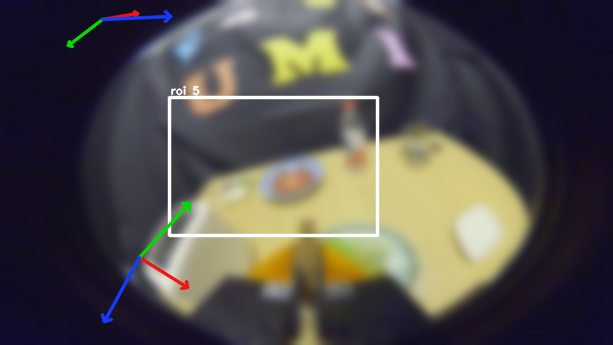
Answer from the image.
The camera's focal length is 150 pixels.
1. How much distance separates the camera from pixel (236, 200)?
46.6 cm
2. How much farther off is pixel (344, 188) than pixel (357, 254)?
20.6 cm
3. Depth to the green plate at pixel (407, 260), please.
17.4 cm
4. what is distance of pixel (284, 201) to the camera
41.3 cm
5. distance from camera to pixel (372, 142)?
61.2 cm
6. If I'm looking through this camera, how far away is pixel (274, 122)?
67.9 cm
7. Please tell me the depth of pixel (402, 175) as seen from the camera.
39.0 cm
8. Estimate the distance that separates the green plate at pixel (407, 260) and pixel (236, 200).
50.4 cm
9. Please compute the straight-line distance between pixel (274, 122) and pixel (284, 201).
46.4 cm
